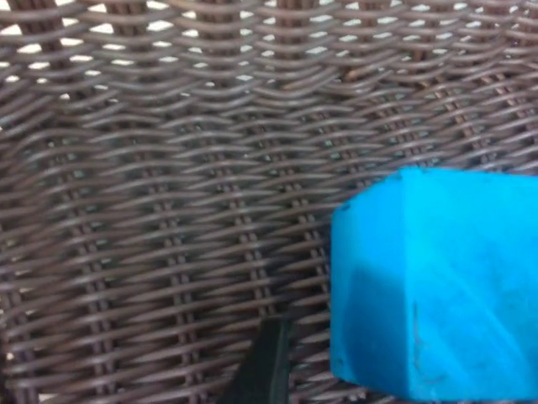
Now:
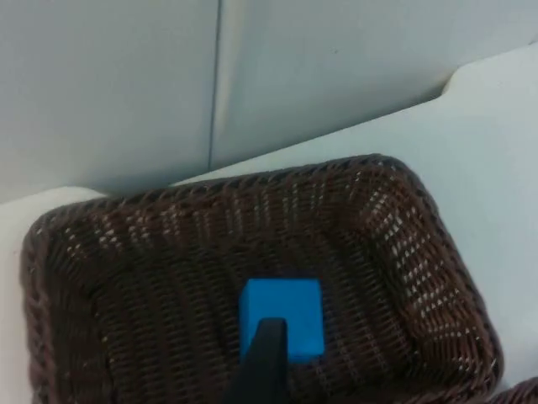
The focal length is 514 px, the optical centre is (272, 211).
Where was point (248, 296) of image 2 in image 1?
[408, 225]
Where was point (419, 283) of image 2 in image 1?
out of view
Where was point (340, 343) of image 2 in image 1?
out of view
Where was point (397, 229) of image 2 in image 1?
out of view
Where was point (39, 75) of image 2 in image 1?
out of view
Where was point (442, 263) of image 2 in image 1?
out of view
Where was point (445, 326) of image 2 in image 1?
out of view
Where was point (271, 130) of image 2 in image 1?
out of view
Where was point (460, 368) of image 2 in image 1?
out of view
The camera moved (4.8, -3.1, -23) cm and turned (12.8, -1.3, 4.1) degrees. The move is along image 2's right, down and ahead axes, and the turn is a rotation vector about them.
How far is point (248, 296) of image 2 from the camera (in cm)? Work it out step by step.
Match in image 1: (408, 225)
Lens distortion: small
Corrected for the turn = (408, 225) rotated by (-12.8, 1.3, -4.1) degrees = (430, 332)
Shift in x = 430 - 248 = 182 px
Pixels from centre = 430 - 272 = 158 px
Depth = (focal length * move right - pixels from centre * move ahead) / shift = (514 * 4.8 - 158 * (-23)) / 182 = (2467.2 - (-3634)) / 182 = 6101.2 / 182 = 33.5 cm
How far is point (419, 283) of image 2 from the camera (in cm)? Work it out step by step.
Match in image 1: out of view, so can't triangulate
Estimated depth ≈ 39.7 cm
